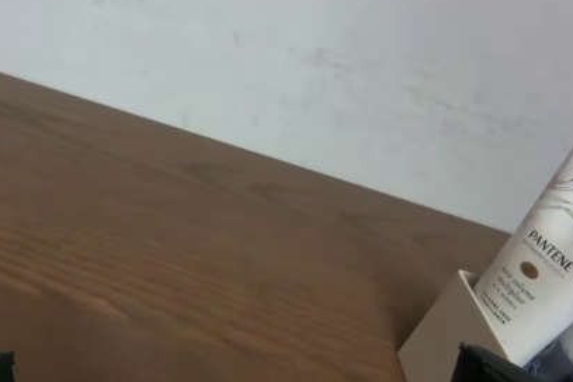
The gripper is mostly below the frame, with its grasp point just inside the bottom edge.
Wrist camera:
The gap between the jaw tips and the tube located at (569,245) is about 25.1 cm.
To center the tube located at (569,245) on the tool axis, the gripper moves 19.4 cm right and 5.6 cm down.
